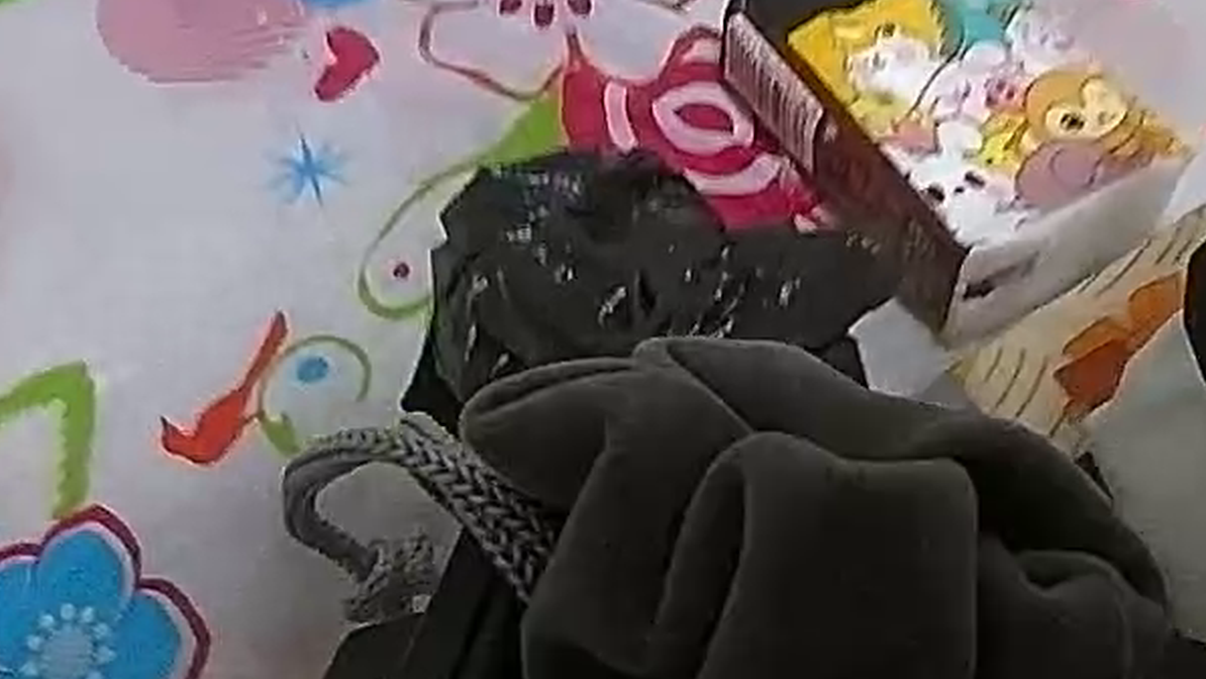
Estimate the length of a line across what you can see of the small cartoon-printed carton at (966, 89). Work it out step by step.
True size: about 5.2 cm
Opposite edges: (828, 198), (1059, 18)
Size in the image = sqrt((1059 - 828)^2 + (198 - 18)^2) = 293 px
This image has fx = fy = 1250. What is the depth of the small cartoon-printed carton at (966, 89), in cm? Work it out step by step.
Distance from the camera = focal length * true size / size in the image = 1250 * 5.2 / 293 = 22.2 cm
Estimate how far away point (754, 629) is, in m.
0.08
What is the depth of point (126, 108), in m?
0.23
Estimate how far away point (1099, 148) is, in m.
0.20
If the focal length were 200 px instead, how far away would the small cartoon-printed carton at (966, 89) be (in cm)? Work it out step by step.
Distance from the camera = focal length * true size / size in the image = 200 * 5.2 / 293 = 3.5 cm
